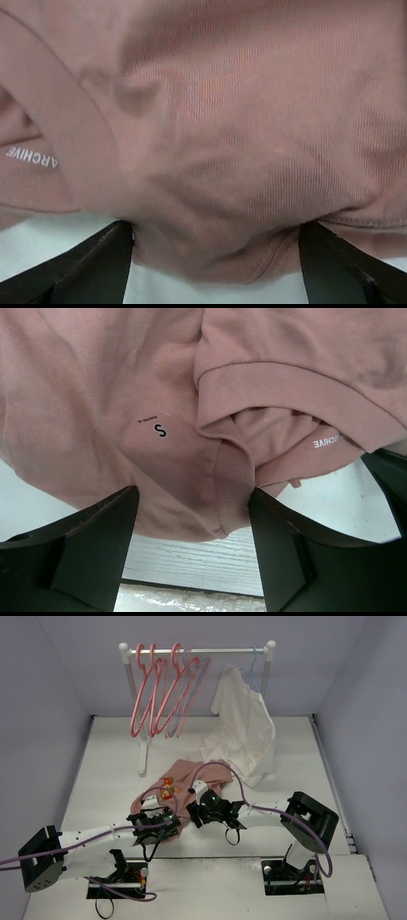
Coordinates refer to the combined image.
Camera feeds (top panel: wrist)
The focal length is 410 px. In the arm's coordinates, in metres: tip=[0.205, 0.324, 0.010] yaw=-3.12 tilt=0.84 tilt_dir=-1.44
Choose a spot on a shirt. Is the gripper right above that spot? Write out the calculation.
Shirt: at (248, 135)
Where the gripper would land: (214, 231)
Gap right in the picture ≈ 0.014 m
Gap up in the picture ≈ 0.034 m
Picture right, in the arm's axes = (cos(yaw), sin(yaw)) = (cos(-3.12), sin(-3.12)) = (-1.000, -0.022)
Picture up, in the arm's axes = (-sin(yaw), cos(yaw)) = (0.022, -1.000)
Move = gap right × picture right + gap up × picture up = 0.014 × (-1.000, -0.022) + 0.034 × (0.022, -1.000) = (-0.013, -0.034) m
Goal = tip + move = (0.205, 0.324) + (-0.013, -0.034) = (0.192, 0.290) m
Length of the move = √((-0.013)² + (-0.034)²) = 0.036 m
Lined up (within 0.02 m)? 0.036 ≥ 0.02, so no
